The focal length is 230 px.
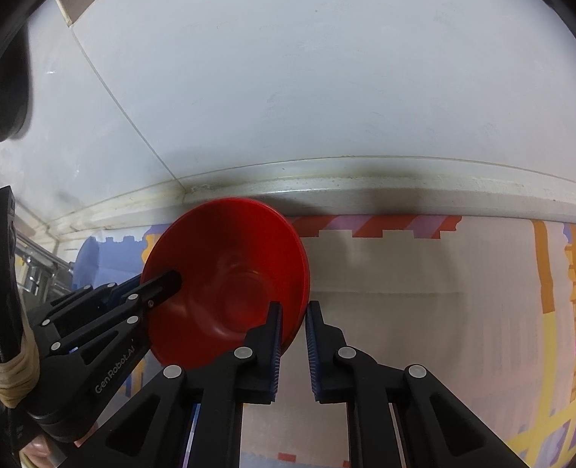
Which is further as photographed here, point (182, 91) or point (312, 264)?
point (312, 264)

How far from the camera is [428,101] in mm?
107

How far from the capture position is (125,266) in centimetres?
23.9

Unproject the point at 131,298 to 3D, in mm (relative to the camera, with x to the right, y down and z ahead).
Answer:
(-94, 37, 113)

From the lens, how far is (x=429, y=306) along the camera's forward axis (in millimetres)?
146

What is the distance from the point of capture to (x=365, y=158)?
0.160 metres

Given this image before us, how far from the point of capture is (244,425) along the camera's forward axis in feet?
0.445

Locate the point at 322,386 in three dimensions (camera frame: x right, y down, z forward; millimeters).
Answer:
(11, 49, 63)

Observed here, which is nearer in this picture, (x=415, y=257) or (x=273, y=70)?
(x=273, y=70)

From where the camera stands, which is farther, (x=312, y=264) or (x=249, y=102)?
(x=312, y=264)

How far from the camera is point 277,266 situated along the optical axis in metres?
0.161

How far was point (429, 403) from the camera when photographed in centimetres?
4.5

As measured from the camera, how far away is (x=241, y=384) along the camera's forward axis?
0.208 ft

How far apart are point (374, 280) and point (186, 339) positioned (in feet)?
0.475

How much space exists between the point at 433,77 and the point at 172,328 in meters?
0.232

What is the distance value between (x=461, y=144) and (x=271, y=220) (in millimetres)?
149

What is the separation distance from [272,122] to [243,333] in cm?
15.1

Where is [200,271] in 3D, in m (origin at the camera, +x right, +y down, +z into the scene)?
(-0.069, 0.029, 0.173)

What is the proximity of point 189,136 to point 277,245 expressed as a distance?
4.16 inches

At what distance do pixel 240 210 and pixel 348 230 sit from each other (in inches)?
3.45

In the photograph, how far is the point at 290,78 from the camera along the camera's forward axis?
11.2 cm
